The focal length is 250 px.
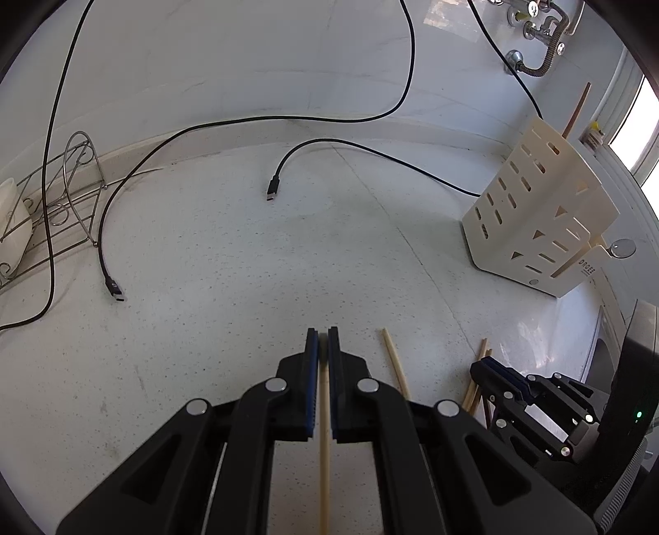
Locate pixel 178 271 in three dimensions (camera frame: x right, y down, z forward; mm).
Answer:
(-115, -4, 174)

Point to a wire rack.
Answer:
(61, 193)

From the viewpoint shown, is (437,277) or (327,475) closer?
(327,475)

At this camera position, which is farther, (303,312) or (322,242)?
(322,242)

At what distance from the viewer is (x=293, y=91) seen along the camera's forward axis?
0.238 m

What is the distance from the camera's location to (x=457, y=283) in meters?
0.226

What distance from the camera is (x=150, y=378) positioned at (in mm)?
130

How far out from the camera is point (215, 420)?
6.7 cm

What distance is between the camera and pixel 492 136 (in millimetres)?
447

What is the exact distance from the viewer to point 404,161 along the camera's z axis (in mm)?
326

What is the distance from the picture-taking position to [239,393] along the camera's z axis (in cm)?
14.1

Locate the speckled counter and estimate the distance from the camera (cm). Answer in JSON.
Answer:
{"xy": [246, 268], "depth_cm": 18.9}

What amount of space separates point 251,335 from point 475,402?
18.5 centimetres

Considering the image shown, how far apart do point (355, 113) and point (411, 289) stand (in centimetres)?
25.7

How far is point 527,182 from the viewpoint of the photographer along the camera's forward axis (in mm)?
162

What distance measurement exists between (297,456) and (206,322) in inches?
4.27

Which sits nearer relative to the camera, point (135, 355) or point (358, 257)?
point (135, 355)

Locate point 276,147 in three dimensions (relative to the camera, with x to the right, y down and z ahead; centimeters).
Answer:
(-6.0, -15.9, 28.0)

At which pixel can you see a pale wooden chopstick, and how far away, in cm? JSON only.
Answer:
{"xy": [323, 444], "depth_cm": 13.1}

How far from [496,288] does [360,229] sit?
6.62 inches
